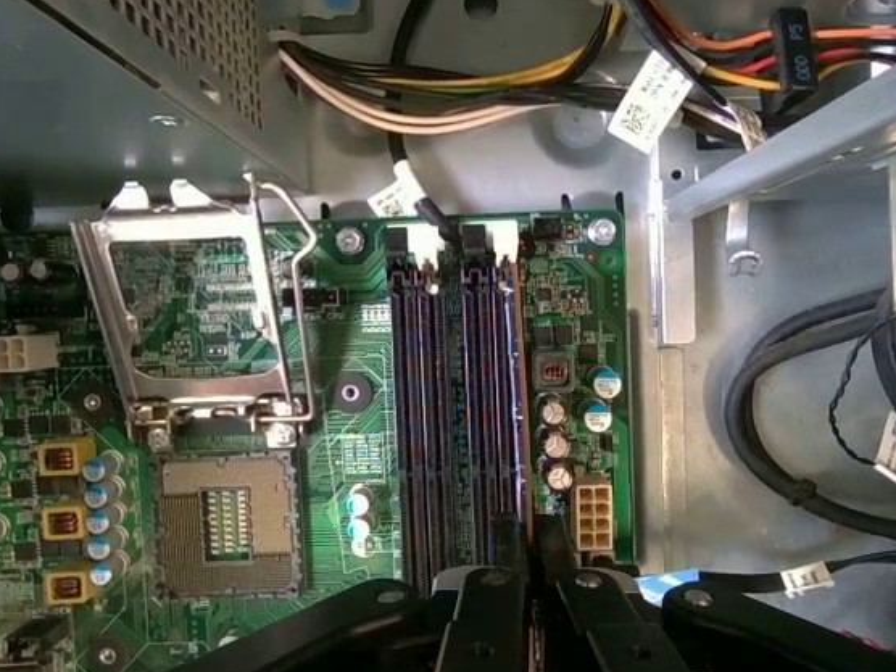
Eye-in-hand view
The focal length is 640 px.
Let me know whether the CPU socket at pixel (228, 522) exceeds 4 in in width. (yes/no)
no
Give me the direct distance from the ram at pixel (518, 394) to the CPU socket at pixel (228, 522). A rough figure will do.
approximately 4 in
